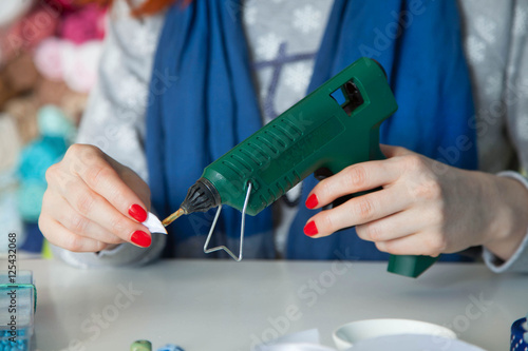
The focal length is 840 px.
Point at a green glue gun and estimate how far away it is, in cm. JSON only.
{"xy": [303, 153], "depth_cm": 59.5}
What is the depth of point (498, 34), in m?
0.813
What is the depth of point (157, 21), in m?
0.890
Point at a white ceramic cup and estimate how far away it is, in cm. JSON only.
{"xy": [384, 329], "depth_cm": 55.3}
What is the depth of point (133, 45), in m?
0.884
